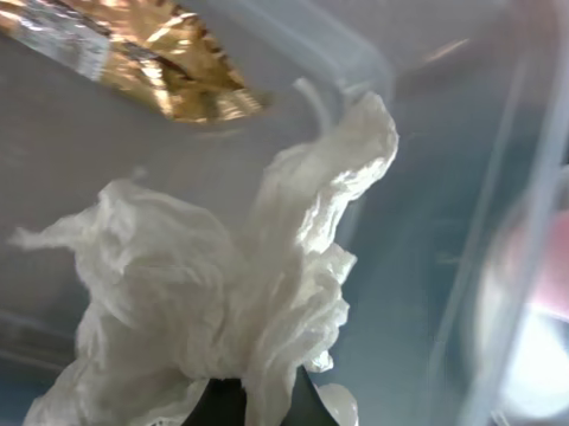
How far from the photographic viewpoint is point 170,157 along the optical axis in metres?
0.164

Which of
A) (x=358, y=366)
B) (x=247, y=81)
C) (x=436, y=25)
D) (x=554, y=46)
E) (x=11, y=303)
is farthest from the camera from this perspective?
(x=554, y=46)

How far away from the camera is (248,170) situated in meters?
0.179

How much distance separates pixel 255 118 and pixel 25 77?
95 millimetres

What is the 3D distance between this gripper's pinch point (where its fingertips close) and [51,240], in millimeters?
102

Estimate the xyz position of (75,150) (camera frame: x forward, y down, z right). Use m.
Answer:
(0.149, -0.025, -0.084)

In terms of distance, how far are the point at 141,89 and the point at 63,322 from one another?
100 mm

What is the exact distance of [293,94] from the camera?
19.0 centimetres

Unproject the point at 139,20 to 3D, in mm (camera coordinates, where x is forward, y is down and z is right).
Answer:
(147, -75, -57)

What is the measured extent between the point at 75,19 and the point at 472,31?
0.739 feet

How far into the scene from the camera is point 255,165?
0.592ft

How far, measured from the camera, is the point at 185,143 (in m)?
0.167

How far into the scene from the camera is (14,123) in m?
0.141

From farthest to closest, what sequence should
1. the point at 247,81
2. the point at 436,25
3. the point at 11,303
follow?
the point at 436,25, the point at 247,81, the point at 11,303

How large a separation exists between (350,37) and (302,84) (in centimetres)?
4.2

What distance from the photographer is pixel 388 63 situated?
0.217m

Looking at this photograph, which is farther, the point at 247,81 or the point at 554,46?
the point at 554,46

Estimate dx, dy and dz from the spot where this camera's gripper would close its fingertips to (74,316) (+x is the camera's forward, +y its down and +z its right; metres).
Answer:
(0.054, 0.008, -0.079)

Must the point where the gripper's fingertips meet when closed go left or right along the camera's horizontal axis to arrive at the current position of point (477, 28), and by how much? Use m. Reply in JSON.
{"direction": "right", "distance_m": 0.127}

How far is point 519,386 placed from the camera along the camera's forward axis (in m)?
0.254

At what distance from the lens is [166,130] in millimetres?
164

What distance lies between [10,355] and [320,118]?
0.170 meters

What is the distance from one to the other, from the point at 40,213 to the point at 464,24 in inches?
10.08

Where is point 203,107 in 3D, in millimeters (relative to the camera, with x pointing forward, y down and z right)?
(169, -47, -36)

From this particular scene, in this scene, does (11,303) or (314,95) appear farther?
(314,95)

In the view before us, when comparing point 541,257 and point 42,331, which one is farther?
point 541,257

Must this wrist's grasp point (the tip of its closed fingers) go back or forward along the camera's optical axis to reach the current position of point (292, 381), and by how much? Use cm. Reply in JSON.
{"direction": "back", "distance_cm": 2.8}
